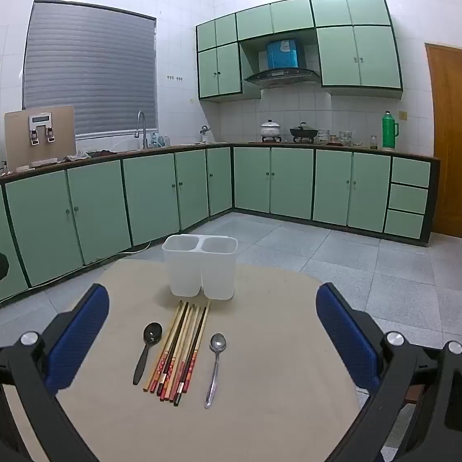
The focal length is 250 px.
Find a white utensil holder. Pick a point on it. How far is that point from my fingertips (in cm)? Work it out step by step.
Where the fingertips would meet: at (215, 286), depth ≈ 12.9 cm
White utensil holder: at (199, 262), depth ≈ 49.3 cm
Ahead = object depth − fingertip depth = 49.3 − 12.9 = 36.4 cm
Right of the fingertips ≈ -2.8 cm
Down from the fingertips ≈ 5.3 cm
Distance = √(ahead² + right² + down²) = √(36.4² + (-2.8)² + 5.3²) = 36.9 cm
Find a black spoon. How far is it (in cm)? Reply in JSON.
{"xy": [153, 330], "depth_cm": 41.6}
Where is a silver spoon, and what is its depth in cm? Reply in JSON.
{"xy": [217, 343], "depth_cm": 39.6}
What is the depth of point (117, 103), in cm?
209.0
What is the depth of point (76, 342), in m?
0.09
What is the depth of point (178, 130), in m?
2.73
